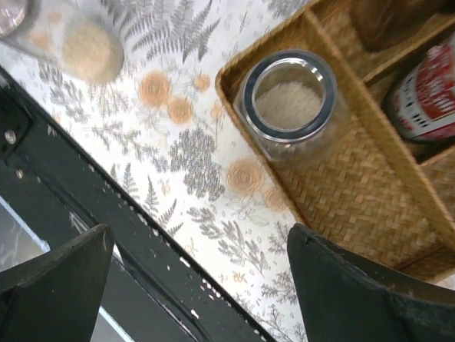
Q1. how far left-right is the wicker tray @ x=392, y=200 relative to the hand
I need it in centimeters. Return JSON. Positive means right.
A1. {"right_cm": 18.9}

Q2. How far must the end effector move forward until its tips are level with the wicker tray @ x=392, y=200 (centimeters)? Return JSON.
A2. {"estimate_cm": 11.7}

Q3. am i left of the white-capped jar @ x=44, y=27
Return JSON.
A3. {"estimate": false}

